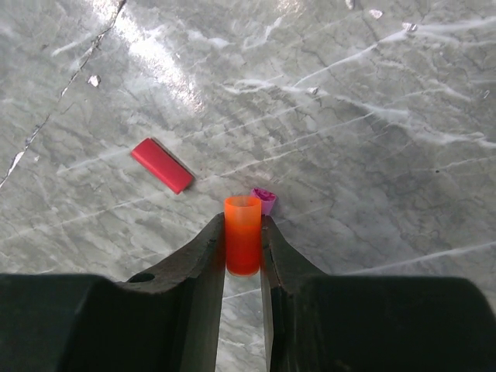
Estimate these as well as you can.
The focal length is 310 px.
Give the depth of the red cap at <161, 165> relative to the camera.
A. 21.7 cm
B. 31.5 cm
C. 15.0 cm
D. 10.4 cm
C.
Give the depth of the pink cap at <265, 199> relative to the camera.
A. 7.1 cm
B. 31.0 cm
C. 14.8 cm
C.
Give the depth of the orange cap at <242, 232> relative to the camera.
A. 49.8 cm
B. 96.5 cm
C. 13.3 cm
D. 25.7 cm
C.
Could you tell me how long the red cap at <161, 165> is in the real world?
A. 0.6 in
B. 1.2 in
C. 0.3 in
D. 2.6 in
B.
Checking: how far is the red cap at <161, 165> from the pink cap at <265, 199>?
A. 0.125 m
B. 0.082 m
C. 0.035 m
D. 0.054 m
D.
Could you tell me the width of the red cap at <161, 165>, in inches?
0.5 in
